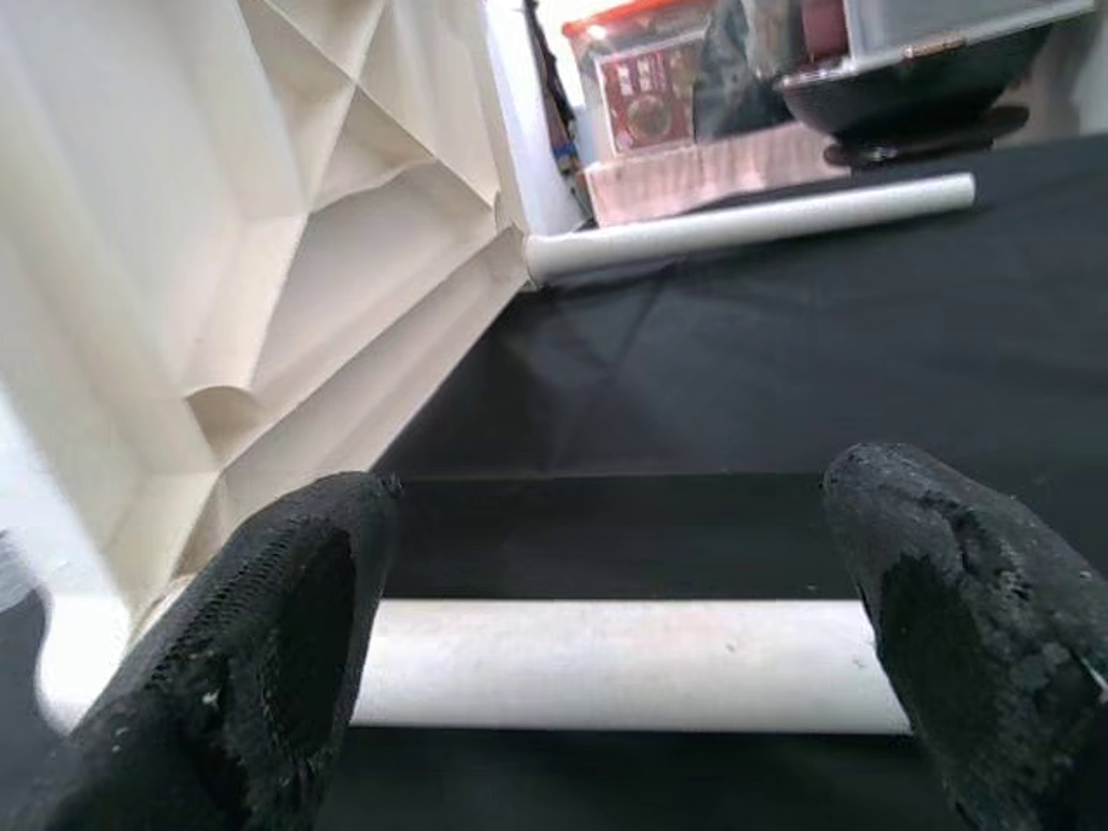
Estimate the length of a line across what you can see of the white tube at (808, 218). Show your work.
Real size ≈ 35.2 cm
Endpoints: (527, 260), (976, 194)
Size in the image = √((976 − 527)² + (260 − 194)²) = 454 px
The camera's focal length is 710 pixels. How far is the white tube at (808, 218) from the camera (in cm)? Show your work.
Distance from the camera = focal length × real size ÷ size in the image = 710 × 35.2 ÷ 454 = 55.0 cm
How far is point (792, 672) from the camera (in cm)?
16.0
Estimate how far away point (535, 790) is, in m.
0.175
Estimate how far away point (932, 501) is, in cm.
7.7
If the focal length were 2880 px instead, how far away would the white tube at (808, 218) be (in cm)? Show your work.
Distance from the camera = focal length × real size ÷ size in the image = 2880 × 35.2 ÷ 454 = 223.3 cm
